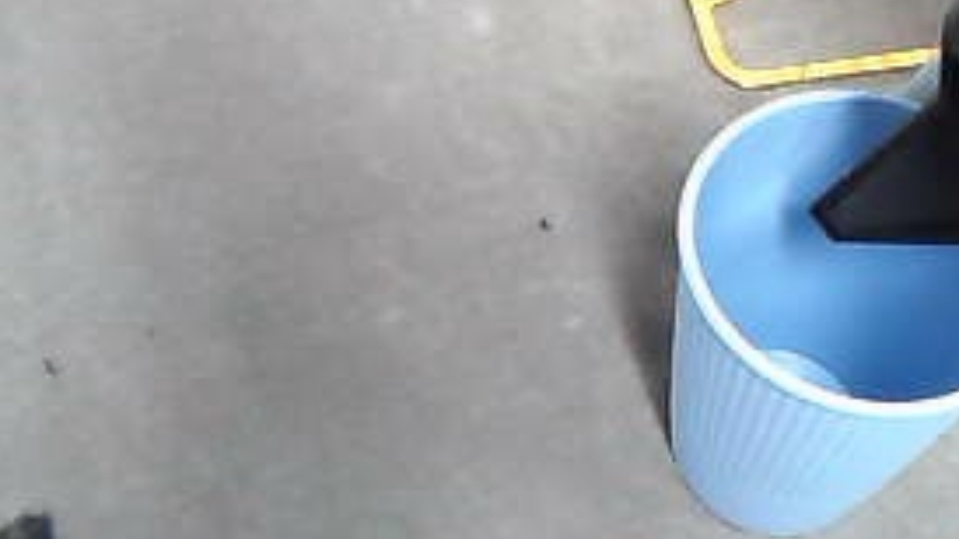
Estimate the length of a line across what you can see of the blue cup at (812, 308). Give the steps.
Actual size ≈ 7.7 cm
Opposite edges: (690, 174), (930, 438)
Size in the image = √((930 − 690)² + (438 − 174)²) = 357 px
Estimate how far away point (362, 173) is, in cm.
48.4
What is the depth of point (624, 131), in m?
0.496
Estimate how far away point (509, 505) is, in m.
0.430
